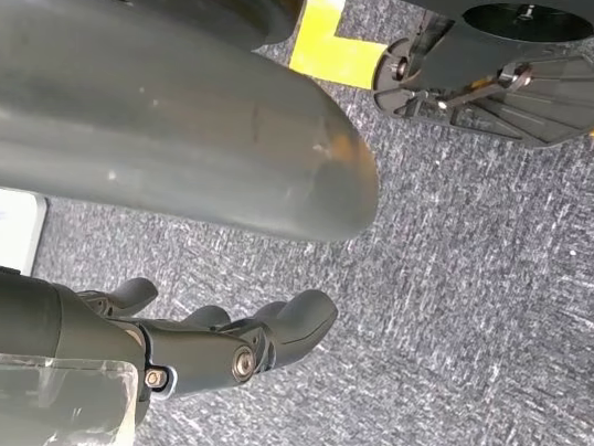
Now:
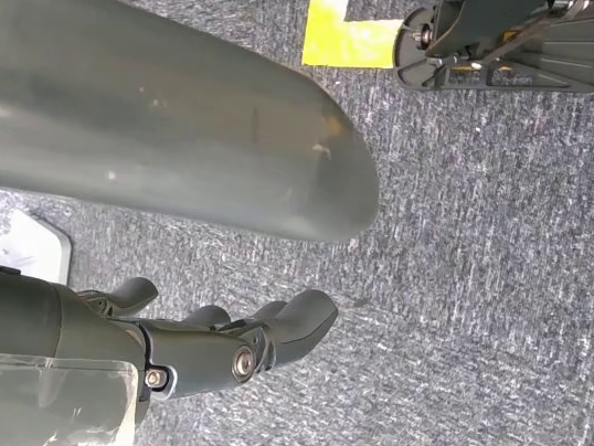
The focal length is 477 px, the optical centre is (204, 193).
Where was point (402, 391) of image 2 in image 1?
[331, 389]
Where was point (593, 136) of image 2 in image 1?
[535, 186]
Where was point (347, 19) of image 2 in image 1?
[337, 34]
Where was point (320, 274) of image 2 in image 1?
[275, 272]
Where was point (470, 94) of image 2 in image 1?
[436, 128]
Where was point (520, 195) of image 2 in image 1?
[463, 230]
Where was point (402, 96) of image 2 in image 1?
[375, 118]
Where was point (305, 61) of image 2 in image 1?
[292, 67]
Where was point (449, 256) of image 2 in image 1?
[393, 275]
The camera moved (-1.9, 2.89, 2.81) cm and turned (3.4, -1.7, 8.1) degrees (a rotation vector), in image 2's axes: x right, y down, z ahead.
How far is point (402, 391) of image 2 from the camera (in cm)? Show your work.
In image 1: (331, 389)
Lens distortion: small
With the camera's turn undone = (331, 389) rotated by (-3.4, 1.7, -8.1) degrees = (379, 403)
Parallax in x = 379 − 402 = -23 px
Pixels from centre = 379 − 204 = 175 px
Depth = (focal length × move right − pixels from centre × move ahead) ÷ parallax = (477 × (-1.9) − 175 × 2.81) ÷ (-23) = (-906.3 − 491.75) ÷ (-23) = -1398.05 ÷ (-23) = 60.8 cm
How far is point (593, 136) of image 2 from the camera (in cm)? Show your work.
In image 1: (535, 186)
Lens distortion: small
With the camera's turn undone = (535, 186) rotated by (-3.4, 1.7, -8.1) degrees = (553, 166)
Parallax in x = 553 − 593 = -40 px
Pixels from centre = 553 − 204 = 349 px
Depth = (focal length × move right − pixels from centre × move ahead) ÷ parallax = (477 × (-1.9) − 349 × 2.81) ÷ (-40) = (-906.3 − 980.69) ÷ (-40) = -1886.99 ÷ (-40) = 47.2 cm
